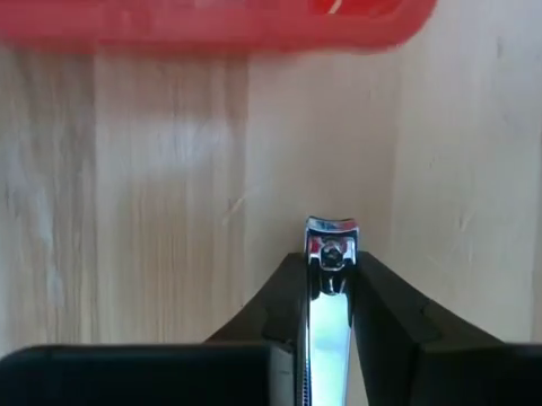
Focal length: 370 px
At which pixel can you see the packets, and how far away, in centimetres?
The camera can't see the packets from here.
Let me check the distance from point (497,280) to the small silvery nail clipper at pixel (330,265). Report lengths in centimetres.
Close to 5.8 cm.
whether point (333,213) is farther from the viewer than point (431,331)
Yes
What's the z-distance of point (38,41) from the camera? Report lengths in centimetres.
Somewhere near 10.7 cm.
